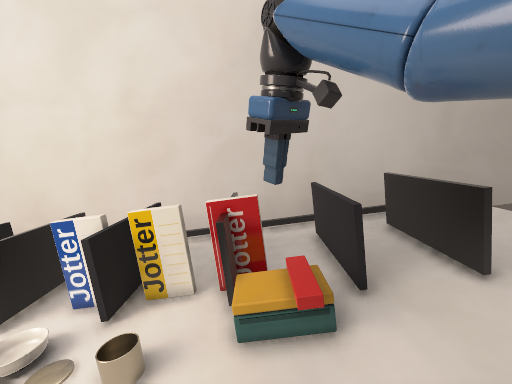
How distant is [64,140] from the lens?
1139mm

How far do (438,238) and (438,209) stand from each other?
0.075 metres

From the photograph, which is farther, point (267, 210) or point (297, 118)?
point (267, 210)

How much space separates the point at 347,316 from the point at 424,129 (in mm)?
1039

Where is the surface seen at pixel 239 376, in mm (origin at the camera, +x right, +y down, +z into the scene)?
(-24, 266, 360)

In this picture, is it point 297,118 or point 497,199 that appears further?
point 497,199

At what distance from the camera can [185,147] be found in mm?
1144

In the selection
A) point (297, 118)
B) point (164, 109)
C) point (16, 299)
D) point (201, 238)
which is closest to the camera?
point (297, 118)

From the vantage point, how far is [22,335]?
1.571ft

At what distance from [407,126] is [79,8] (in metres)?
1.514

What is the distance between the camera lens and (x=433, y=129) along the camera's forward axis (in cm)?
113.1

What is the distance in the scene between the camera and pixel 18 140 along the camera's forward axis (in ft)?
3.738

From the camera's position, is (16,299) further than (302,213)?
No

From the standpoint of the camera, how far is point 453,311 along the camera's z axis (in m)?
0.430

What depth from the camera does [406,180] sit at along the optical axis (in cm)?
72.5

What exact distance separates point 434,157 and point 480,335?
0.990m

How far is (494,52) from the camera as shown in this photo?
0.458ft

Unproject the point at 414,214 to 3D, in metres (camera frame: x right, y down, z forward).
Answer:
(0.450, 0.064, 0.708)

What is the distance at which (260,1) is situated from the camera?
1.051 meters

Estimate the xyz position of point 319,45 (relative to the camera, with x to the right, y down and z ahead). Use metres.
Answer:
(0.066, -0.152, 0.259)

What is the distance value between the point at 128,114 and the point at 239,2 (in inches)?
26.78

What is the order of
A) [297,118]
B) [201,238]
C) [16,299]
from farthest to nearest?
[201,238] → [16,299] → [297,118]

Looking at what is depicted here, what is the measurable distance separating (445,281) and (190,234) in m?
0.839
